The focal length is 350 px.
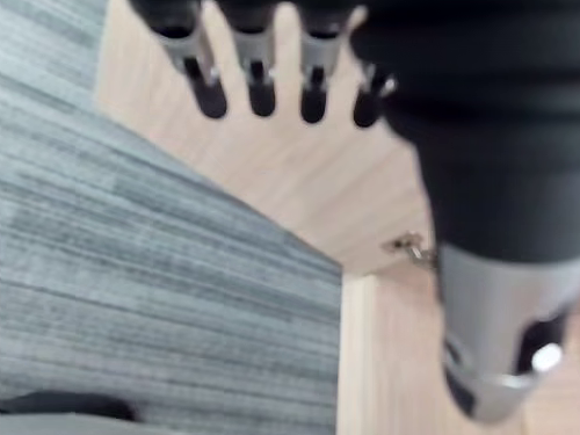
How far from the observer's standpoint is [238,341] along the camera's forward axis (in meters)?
0.451

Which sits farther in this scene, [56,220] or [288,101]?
[56,220]

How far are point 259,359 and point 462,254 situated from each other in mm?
451

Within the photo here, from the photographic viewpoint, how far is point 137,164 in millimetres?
471

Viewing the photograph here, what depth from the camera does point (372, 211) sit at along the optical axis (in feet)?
1.320

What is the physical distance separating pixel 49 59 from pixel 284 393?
0.527m

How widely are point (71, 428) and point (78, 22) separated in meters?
0.539

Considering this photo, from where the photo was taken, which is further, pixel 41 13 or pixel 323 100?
pixel 41 13

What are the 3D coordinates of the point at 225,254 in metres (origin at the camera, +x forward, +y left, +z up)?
(0.485, 0.088, -0.049)

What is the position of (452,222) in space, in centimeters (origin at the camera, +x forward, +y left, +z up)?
(4.5, -2.1, 0.0)

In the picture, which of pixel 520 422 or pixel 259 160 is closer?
pixel 259 160

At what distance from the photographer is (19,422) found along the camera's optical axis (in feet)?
0.605

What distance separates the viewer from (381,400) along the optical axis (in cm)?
44.9

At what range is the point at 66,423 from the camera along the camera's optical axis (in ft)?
0.614

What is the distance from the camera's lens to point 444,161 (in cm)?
4.3

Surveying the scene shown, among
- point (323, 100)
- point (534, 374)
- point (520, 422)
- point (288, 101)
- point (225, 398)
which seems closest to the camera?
point (534, 374)

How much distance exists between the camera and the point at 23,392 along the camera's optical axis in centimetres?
33.5

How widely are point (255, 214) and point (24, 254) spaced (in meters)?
0.273

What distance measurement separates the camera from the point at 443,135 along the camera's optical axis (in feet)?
0.138

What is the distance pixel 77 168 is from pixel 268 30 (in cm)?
40.7

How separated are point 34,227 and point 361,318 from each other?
41.7 cm

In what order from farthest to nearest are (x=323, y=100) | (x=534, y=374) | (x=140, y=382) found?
(x=140, y=382) > (x=323, y=100) > (x=534, y=374)

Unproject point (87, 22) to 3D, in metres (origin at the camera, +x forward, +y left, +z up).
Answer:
(0.515, 0.294, 0.285)
